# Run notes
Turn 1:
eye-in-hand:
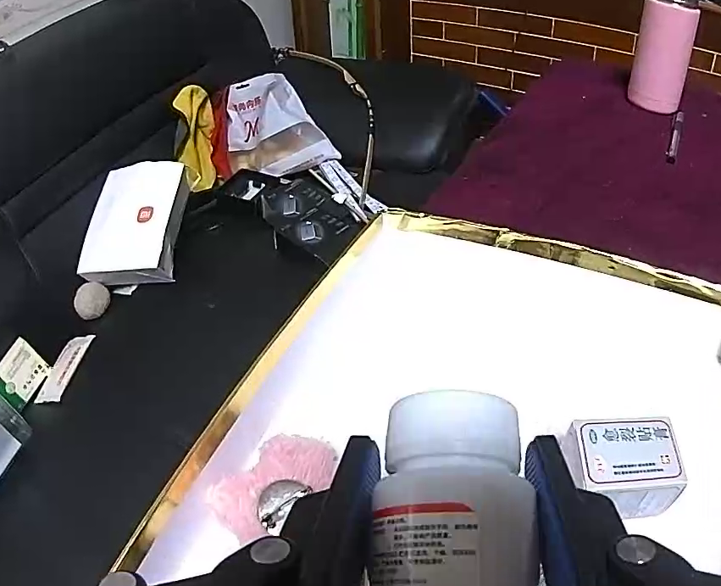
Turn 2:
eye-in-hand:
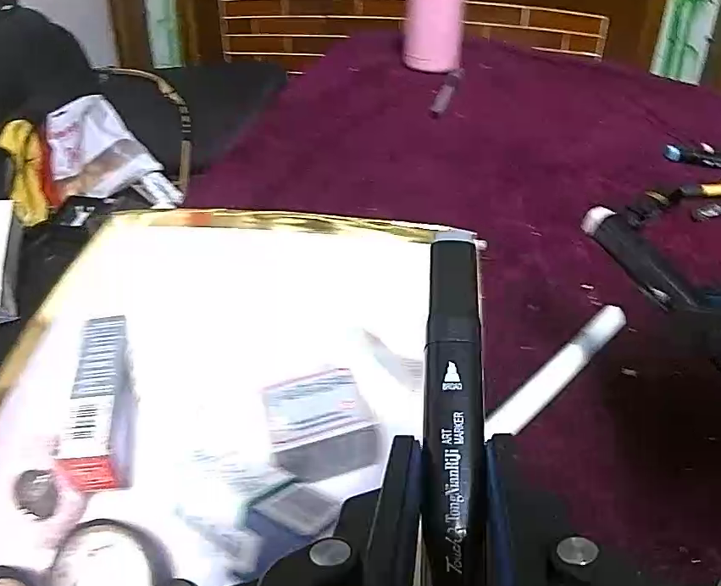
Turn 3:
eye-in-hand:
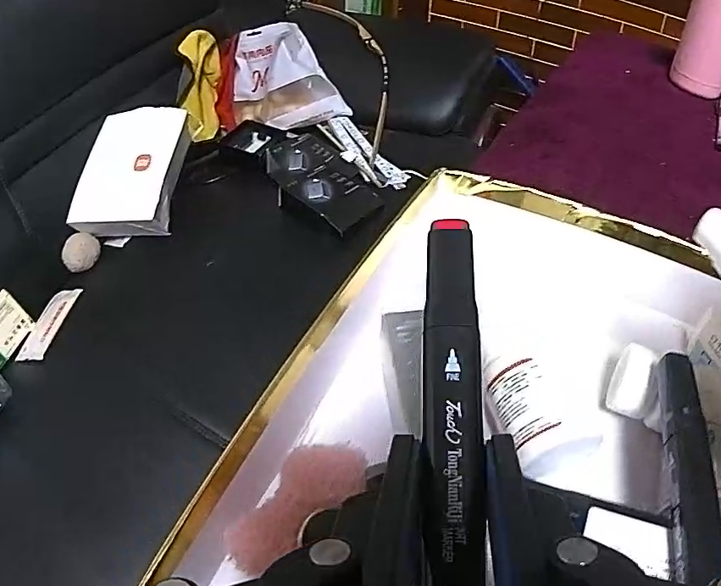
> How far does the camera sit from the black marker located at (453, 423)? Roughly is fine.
12 centimeters
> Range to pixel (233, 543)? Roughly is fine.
15 centimeters
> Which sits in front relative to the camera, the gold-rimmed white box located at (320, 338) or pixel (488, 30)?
the gold-rimmed white box located at (320, 338)
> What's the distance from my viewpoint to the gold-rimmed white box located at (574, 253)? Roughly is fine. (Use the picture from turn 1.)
27 centimeters
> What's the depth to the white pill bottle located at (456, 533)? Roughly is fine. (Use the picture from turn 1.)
8 centimeters
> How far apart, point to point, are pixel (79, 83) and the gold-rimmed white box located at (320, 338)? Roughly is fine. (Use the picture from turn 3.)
88 centimeters
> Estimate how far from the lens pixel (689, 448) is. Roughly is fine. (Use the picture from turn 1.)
21 centimeters
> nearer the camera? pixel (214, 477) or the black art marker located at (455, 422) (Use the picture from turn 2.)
the black art marker located at (455, 422)
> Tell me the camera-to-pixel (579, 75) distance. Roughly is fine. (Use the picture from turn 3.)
47 centimeters
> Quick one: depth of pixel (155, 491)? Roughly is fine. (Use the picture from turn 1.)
61 centimeters
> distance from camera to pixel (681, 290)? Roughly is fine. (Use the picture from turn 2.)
18 centimeters
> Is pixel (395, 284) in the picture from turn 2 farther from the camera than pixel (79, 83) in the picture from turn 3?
no
